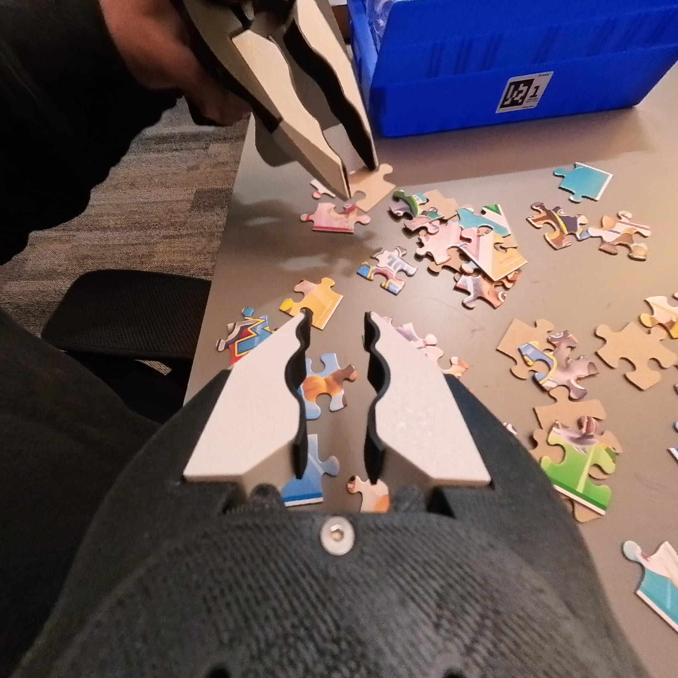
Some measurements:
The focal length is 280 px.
Given the point at x=379, y=543 and the blue bin at x=513, y=55, the farther one from the lens is the blue bin at x=513, y=55.
The camera is separated from the black chair at x=121, y=311 by 28.1cm.
The camera sees the point at x=191, y=249 at a depth of 119.4cm.
Relative to the camera, the point at x=661, y=650 sits at a depth of 13.5cm.
A straight line from the black chair at x=121, y=311 to the blue bin at x=513, y=55 would be 42.7cm long.
The distance between the camera and the point at x=349, y=132 comes out to 20.7cm.
The estimated depth of the point at x=52, y=396 from the camera is 15.9cm.
Of the point at x=657, y=427 and the point at x=670, y=219, the more distant from the viewpoint is the point at x=670, y=219.
